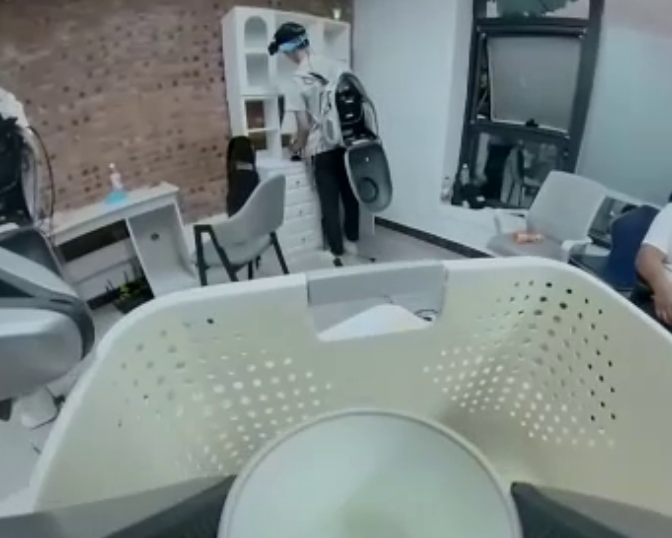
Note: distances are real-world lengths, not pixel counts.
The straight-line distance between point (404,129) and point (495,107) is 78 centimeters.
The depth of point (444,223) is 255 centimeters.
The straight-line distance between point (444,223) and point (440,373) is 257 centimeters.
